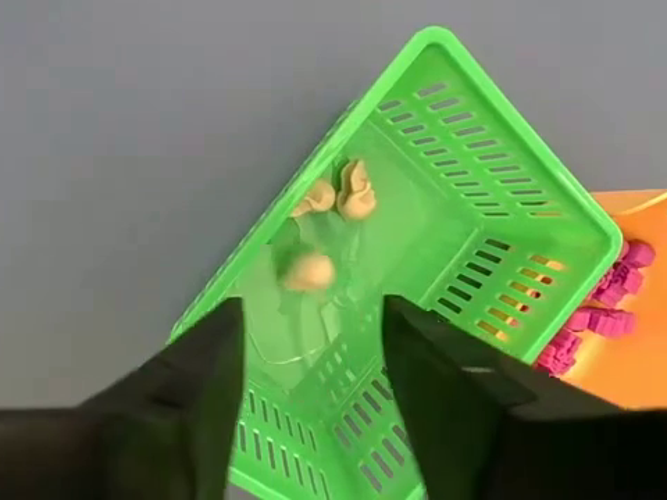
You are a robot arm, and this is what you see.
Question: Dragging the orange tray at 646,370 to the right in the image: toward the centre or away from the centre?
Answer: away from the centre

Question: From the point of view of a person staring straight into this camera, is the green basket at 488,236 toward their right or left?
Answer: left

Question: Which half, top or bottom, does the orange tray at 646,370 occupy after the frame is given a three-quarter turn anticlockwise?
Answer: bottom

